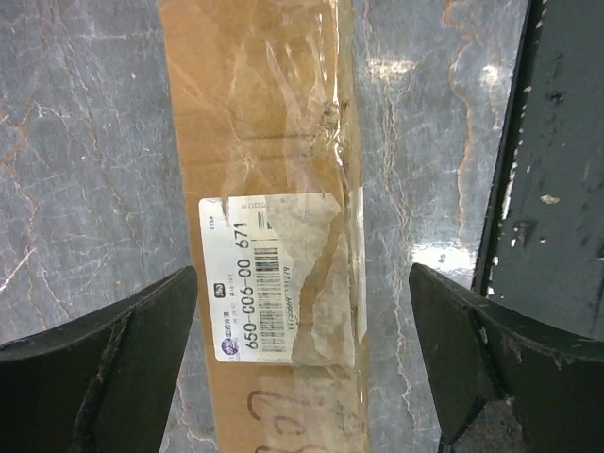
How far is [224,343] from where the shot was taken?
16.7 cm

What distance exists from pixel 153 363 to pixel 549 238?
0.21 m

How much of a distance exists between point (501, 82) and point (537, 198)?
0.221 feet

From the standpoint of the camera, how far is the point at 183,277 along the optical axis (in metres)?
0.13

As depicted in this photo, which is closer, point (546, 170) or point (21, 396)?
point (21, 396)

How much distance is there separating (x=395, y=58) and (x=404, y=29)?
15 millimetres

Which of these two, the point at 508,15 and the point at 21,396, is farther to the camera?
the point at 508,15

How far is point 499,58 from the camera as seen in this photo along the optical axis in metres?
0.20

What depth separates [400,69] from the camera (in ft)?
0.67

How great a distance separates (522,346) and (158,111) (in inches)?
8.85

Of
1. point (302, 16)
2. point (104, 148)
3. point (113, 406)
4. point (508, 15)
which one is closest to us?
point (113, 406)

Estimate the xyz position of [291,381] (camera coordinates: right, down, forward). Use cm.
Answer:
(-0.7, 6.9, 16.6)

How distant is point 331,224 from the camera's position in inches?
5.92

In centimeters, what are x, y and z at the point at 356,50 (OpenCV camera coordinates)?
(2.7, -9.9, 20.5)

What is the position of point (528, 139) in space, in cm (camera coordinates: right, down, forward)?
(12.2, -4.9, 20.2)

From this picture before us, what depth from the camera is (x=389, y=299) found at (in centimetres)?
22.9

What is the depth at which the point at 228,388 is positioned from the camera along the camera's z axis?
0.560 feet

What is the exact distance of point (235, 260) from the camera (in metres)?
0.16

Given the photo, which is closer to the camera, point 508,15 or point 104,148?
point 508,15

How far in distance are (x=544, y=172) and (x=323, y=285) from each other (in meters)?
0.14

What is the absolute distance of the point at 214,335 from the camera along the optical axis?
0.548ft

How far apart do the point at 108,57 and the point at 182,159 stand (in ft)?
0.40

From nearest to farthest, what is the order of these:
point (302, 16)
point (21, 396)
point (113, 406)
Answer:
1. point (21, 396)
2. point (113, 406)
3. point (302, 16)
